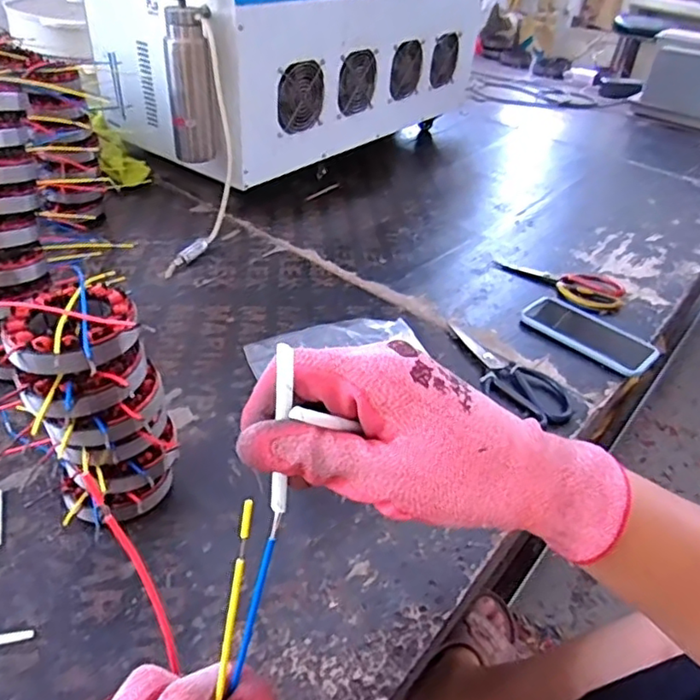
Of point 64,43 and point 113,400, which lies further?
point 64,43

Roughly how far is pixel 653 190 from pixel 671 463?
615mm

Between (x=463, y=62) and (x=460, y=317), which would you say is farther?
(x=463, y=62)

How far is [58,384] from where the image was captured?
0.426 m

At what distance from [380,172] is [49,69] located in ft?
2.052

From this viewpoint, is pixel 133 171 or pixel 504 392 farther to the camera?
pixel 133 171

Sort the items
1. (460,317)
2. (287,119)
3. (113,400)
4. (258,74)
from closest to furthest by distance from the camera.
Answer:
(113,400), (460,317), (258,74), (287,119)

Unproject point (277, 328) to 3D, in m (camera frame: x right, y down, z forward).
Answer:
(-0.091, -0.029, 0.764)

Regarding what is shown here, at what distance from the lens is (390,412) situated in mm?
230

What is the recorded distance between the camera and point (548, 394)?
2.236 feet

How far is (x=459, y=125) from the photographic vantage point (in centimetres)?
148.0

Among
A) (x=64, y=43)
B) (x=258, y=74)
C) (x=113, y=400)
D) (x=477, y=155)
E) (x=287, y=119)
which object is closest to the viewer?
(x=113, y=400)

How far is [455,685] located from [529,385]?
0.379 meters

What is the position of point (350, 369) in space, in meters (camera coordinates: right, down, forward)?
(0.000, 0.007, 0.233)

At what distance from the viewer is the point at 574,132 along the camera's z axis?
1.603 metres

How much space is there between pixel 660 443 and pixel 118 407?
4.303ft

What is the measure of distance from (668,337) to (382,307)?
3.259 feet

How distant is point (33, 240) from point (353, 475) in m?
0.530

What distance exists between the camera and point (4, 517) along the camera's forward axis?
1.706ft

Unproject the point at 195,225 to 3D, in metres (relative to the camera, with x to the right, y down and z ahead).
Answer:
(-0.241, -0.196, 0.938)

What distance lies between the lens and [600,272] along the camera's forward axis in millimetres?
944

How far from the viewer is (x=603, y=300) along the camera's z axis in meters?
0.856

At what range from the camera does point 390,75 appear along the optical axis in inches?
45.28
